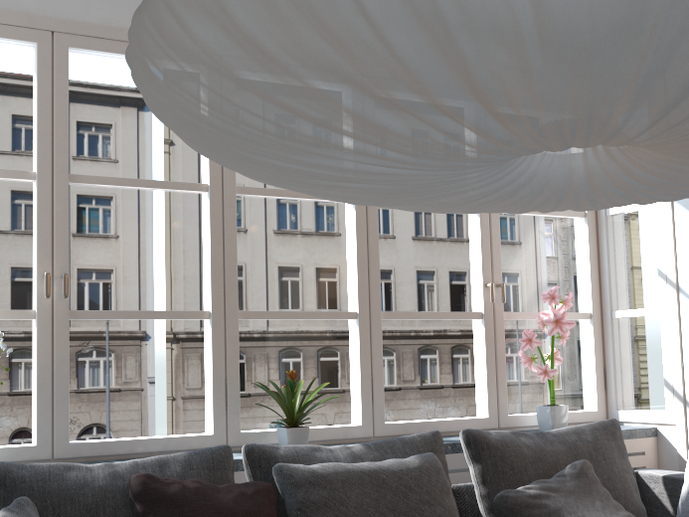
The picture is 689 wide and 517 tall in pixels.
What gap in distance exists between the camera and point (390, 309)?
5321 centimetres

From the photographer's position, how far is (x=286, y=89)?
3.78 ft

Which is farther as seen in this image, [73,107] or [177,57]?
[73,107]

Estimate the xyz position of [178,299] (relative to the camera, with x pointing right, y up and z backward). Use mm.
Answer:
(-10267, -2557, -54100)

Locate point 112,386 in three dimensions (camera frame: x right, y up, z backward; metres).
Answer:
(-14.68, -8.09, -55.17)

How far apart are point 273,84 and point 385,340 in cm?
5211

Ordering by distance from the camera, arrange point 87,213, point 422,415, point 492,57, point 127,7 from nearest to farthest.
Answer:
1. point 492,57
2. point 127,7
3. point 422,415
4. point 87,213

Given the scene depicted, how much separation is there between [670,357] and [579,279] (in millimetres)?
28556

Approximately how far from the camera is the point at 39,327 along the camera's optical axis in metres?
3.27

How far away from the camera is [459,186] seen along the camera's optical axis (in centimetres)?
155

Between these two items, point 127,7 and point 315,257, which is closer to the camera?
point 127,7

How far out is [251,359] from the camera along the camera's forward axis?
5340 centimetres

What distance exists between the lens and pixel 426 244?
53609 millimetres

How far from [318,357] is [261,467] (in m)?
50.4

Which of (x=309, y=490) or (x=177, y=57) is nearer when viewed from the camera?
(x=177, y=57)

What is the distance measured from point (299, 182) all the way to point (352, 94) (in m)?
0.44

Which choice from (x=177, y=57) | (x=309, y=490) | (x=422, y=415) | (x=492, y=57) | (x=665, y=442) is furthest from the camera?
(x=422, y=415)

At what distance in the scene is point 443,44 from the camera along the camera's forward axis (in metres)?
1.00

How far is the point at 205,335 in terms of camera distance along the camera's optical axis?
36.5 meters

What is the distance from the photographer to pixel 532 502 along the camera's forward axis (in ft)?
10.5

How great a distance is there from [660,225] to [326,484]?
89.8 inches

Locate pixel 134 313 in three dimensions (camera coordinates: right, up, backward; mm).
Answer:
(-831, -219, -3461)

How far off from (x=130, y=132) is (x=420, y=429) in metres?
55.8
